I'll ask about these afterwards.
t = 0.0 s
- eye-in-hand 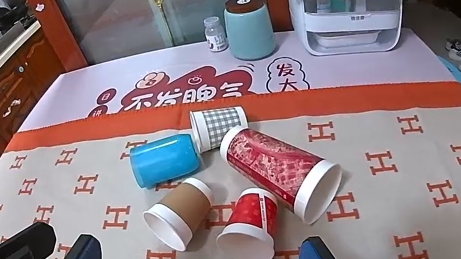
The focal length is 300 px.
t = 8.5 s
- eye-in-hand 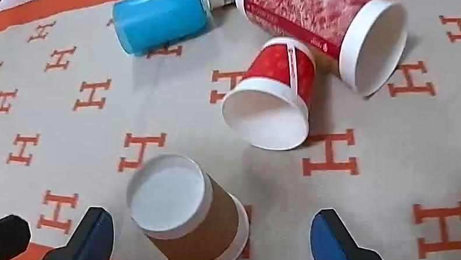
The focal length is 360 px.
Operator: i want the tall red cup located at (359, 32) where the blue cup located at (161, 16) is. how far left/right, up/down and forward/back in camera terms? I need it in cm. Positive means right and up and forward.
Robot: -17, 5, 14
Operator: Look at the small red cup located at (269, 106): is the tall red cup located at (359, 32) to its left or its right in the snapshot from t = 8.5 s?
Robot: right
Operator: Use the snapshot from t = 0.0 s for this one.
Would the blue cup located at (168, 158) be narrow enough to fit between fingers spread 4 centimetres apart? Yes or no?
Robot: No
